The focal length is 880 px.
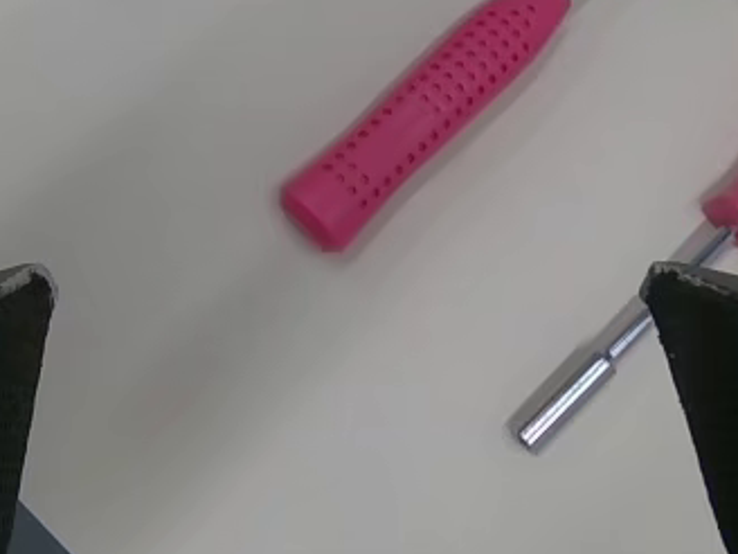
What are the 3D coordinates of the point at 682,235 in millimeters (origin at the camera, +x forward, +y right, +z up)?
(267, 92, 12)

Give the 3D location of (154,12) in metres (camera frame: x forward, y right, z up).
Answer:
(0.240, -0.061, 0.075)

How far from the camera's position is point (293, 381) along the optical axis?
24.4cm

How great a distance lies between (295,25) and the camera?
0.248 m

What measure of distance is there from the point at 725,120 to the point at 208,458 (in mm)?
182

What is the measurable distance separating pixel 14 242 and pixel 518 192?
142mm

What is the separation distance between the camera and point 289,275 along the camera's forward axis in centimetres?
24.5

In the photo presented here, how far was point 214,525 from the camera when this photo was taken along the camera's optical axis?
23.8cm

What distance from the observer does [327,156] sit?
0.780 ft

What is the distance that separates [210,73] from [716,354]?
0.180m

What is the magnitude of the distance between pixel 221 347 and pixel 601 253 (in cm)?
11.3

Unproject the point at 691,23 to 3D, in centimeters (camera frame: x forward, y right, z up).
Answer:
(27.1, 9.8, 7.7)

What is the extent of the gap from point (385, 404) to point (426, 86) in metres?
0.088

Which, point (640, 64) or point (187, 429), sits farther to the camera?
point (640, 64)

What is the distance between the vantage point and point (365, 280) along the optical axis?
0.249 metres

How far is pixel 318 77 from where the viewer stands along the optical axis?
249 millimetres

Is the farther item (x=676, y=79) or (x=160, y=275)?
(x=676, y=79)

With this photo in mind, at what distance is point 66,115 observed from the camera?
0.233 meters

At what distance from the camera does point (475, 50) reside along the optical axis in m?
0.244

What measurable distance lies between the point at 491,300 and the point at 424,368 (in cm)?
2.7
